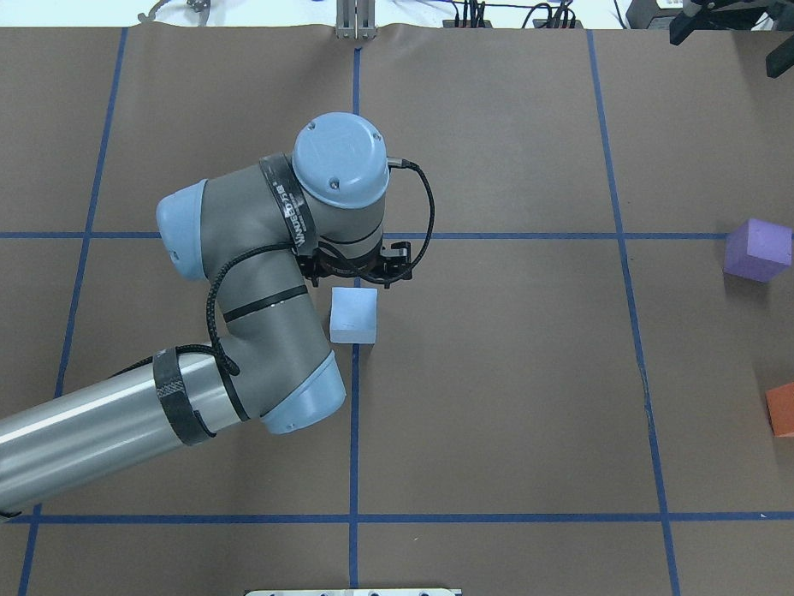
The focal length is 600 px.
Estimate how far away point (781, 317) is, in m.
0.859
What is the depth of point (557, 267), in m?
0.888
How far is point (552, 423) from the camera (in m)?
0.800
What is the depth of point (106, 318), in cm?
85.0
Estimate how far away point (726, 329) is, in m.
0.853
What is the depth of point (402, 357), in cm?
83.3
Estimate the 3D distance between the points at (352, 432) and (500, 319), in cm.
26.5
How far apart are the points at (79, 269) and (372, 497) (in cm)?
53.2
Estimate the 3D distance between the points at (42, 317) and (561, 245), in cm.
76.2
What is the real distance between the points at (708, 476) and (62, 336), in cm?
89.4
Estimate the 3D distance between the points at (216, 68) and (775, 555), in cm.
107.9
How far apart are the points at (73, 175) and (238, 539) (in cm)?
60.6
